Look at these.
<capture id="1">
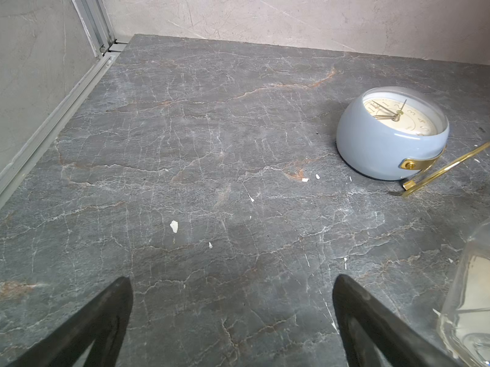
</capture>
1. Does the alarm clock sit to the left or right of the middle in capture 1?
right
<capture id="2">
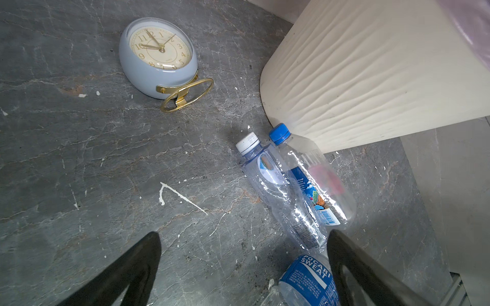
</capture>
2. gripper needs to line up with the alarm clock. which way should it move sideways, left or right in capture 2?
left
